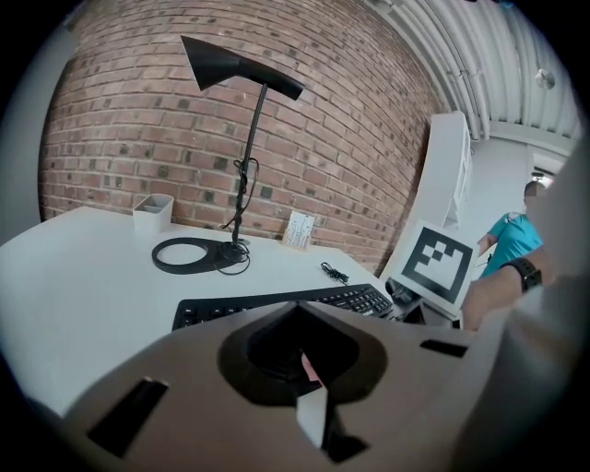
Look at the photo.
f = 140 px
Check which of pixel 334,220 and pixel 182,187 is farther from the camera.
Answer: pixel 334,220
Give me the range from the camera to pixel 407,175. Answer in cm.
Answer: 76.6
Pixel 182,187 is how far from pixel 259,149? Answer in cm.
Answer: 29.4
